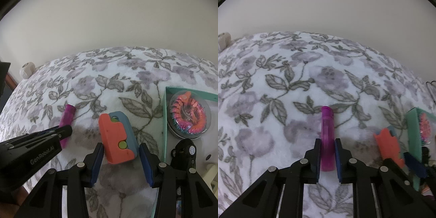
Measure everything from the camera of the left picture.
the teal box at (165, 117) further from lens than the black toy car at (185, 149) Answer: yep
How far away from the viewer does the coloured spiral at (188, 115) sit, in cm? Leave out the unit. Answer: 10.5
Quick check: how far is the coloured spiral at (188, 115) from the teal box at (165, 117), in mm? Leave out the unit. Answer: 37
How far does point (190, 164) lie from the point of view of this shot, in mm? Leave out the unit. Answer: 70
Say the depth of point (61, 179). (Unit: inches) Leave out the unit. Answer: 2.4
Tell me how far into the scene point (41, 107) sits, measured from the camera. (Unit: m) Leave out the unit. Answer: 0.243
